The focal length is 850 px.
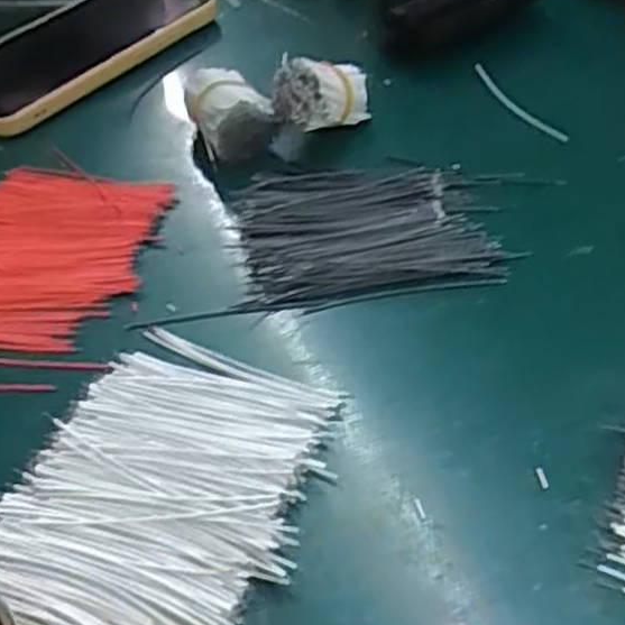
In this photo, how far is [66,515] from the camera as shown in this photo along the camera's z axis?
10.68 inches

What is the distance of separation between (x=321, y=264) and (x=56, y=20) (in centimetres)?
27.2

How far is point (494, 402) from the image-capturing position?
31.1 cm

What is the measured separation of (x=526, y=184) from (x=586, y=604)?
20.7 centimetres

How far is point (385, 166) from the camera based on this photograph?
0.41 metres

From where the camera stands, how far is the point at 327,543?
271 millimetres

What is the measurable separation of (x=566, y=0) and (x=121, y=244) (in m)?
0.32

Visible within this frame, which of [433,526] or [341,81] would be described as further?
[341,81]

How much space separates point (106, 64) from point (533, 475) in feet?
1.04

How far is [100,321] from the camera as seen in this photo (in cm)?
34.4

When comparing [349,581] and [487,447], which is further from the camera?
[487,447]

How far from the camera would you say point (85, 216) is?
1.252 feet

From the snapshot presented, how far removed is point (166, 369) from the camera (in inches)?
12.46

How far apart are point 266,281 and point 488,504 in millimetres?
129

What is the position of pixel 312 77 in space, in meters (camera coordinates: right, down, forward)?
(0.000, -0.111, 0.398)

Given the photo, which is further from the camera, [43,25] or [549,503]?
[43,25]

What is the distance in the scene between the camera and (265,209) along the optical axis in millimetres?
382

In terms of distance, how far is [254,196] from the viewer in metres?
0.39

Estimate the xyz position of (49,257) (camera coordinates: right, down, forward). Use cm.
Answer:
(-11.5, -2.4, 36.4)

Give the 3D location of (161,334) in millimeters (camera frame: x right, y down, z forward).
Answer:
(-60, 9, 334)

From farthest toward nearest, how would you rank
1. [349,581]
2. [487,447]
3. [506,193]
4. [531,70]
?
[531,70] → [506,193] → [487,447] → [349,581]

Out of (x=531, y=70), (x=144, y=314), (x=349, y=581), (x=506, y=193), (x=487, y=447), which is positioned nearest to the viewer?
(x=349, y=581)

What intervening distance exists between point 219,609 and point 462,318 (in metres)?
0.15
